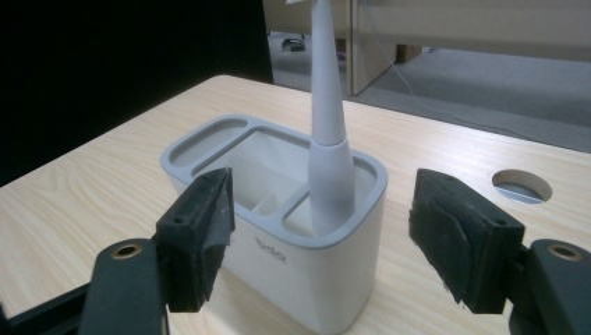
If I'm looking through this camera, how far away is the holder at (279, 257)? Tell me briefly.
Answer: Depth: 158 mm.
Let me check the distance from the spot at pixel (22, 243) to the toothbrush at (329, 161). Tell me briefly.
Answer: They're about 363 mm apart.
Which of the spot at pixel (390, 63) and the toothbrush at (329, 161) is at the front, depth-wise? Tell me briefly.
Answer: It's the toothbrush at (329, 161).
Is the spot at pixel (474, 62) at a shallower depth than the spot at pixel (455, 165)? Yes or no?
Answer: No
What is the distance between the camera and the spot at pixel (388, 23)? Tell me briefly.
Answer: The camera is 1688 mm from the spot at pixel (388, 23).
How far away from the viewer does the spot at pixel (357, 124) sit? Tell me briefly.
Answer: Roughly 421 mm from the viewpoint.
Is the separation between the spot at pixel (22, 243) and the camera under 200 mm? Yes or no?
Answer: No
